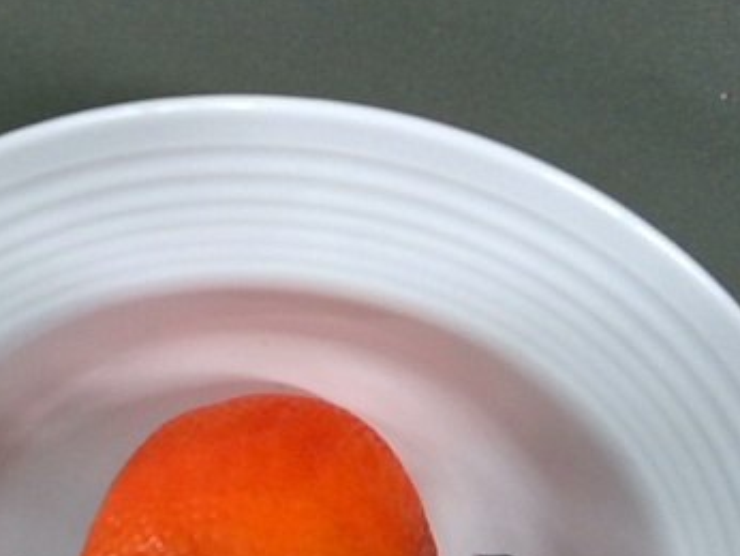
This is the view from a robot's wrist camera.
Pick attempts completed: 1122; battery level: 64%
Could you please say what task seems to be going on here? Possibly picking or placing an orange fruit
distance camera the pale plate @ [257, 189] 128 mm
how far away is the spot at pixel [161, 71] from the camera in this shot 153 mm
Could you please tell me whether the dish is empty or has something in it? The dish has something in it: a round orange fruit.
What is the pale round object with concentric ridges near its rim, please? A white plate or shallow bowl
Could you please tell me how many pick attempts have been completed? 1122 pick attempts have been completed.
